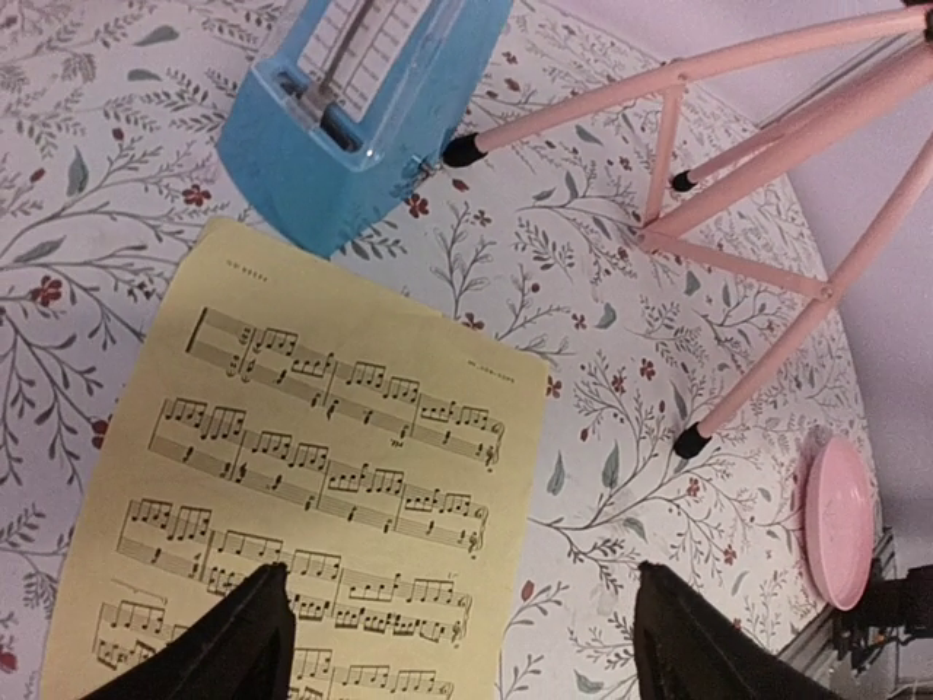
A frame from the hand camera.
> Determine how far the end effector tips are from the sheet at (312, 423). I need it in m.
Looks like 0.145 meters.
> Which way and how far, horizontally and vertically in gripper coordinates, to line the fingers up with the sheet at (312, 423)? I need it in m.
Shift 0.070 meters to the left and 0.041 meters down.
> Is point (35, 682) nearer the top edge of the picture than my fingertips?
No.
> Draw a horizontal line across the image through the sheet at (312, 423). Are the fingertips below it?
Yes.
